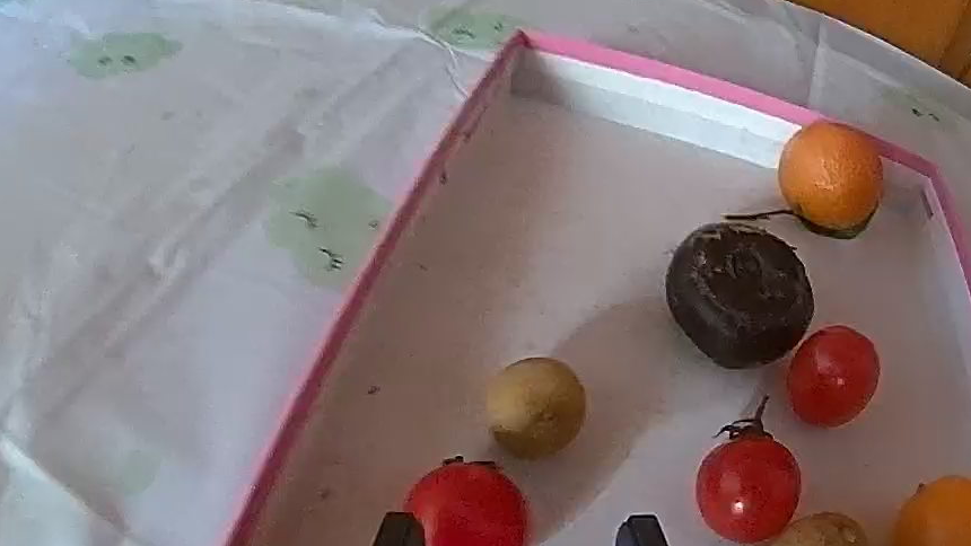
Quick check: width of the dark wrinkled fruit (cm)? about 4.4 cm
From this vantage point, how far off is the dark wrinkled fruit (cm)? about 18.7 cm
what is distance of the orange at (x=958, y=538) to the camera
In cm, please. about 14.0 cm
